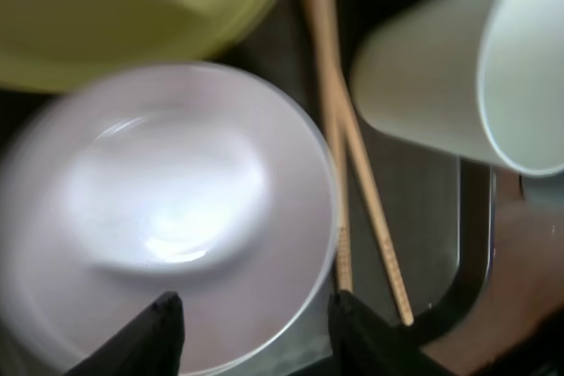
The end effector reaches the plate at 163,191 with its fingertips after moving 0.040 m left, 0.002 m up and 0.069 m forward.
